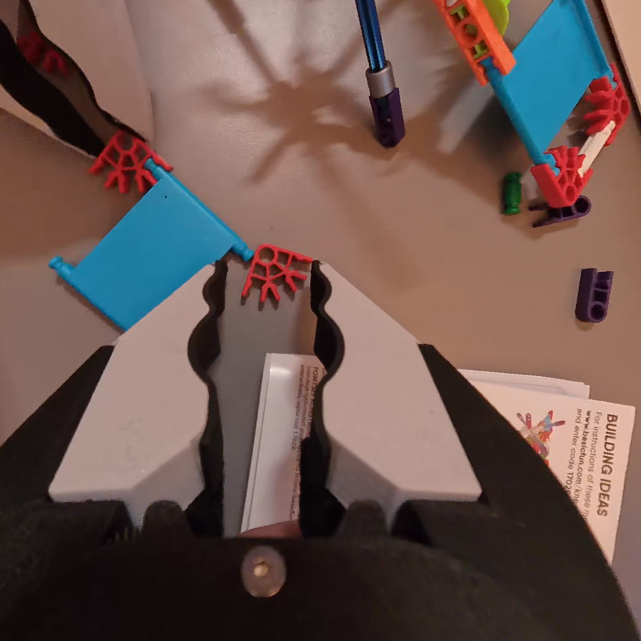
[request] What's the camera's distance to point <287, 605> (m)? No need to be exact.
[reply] 0.05
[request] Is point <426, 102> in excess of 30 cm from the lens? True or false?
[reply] False
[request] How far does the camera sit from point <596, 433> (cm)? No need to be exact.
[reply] 17
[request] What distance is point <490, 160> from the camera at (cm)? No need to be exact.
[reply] 18
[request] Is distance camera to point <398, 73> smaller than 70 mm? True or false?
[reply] False
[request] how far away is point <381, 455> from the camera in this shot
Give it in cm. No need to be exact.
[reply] 7
